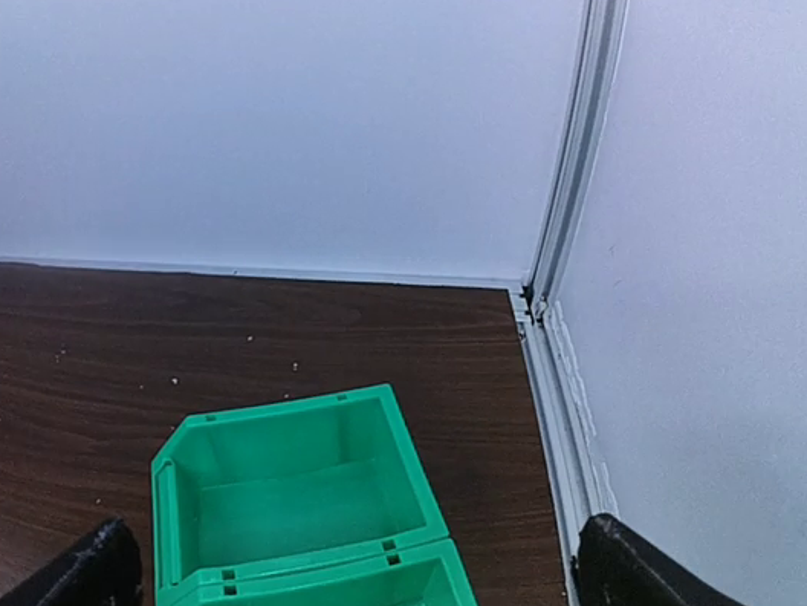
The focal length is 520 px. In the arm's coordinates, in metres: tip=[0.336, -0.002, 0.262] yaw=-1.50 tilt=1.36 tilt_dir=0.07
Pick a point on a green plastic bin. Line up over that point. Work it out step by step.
Green plastic bin: at (402, 600)
Going straight down, the gripper lands: below the image
Offset right in the image ≈ 0.031 m
Offset up in the image ≈ 0.072 m
Image right, in the arm's axes = (cos(yaw), sin(yaw)) = (cos(-1.50), sin(-1.50)) = (0.071, -0.997)
Image up, in the arm's axes = (-sin(yaw), cos(yaw)) = (0.997, 0.071)
Move = offset right * image right + offset up * image up = 0.031 * (0.071, -0.997) + 0.072 * (0.997, 0.071) = (0.074, -0.026) m
New position = tip + move = (0.336, -0.002) + (0.074, -0.026) = (0.410, -0.028) m
Distance to move = sqrt(0.074^2 + (-0.026)^2) = 0.078 m
Lined up before the move (within 0.02 m)? 0.078 >= 0.02, so no
